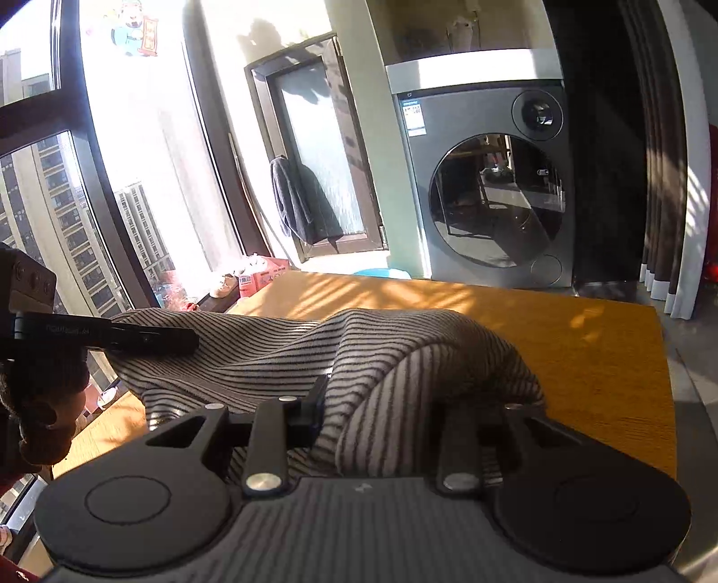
The surface at [505, 70] — depth? I need it in meters.
=> around 0.88 meters
Estimate the distance that separates the surface at [137, 263] and the surface at [188, 134]. I need it in meters.
=> around 0.70 meters
How far would I have to move to get from the surface at [449, 42] to the surface at [291, 119] in a straight line? I need it in meters.
=> around 0.89 meters
Please compare the surface at [403, 19] and the surface at [137, 263] and say which is nearer to the camera.
=> the surface at [137, 263]
Is the separation between the surface at [291, 119] and the camera under 2 meters? Answer yes or no.
=> yes
dist the surface at [435, 215] to the surface at [505, 70]? I need it in meters.
=> around 0.63 meters
Please tell me the depth of the surface at [188, 134] as seen from the camera. I need it in meters.
=> around 1.24 meters
